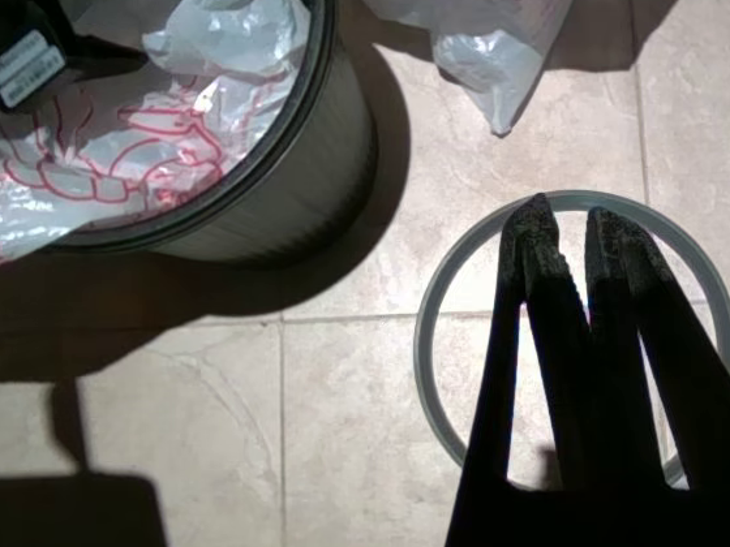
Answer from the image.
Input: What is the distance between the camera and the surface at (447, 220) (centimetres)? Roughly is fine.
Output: 68 cm
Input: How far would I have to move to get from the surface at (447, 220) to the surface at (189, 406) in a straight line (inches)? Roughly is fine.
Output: 10 in
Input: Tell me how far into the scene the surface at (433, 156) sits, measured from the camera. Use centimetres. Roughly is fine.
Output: 69 cm
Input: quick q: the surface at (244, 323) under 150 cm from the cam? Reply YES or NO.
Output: YES
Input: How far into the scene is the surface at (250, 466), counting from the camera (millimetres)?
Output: 680 mm
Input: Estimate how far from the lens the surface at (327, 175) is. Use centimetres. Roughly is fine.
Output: 52 cm
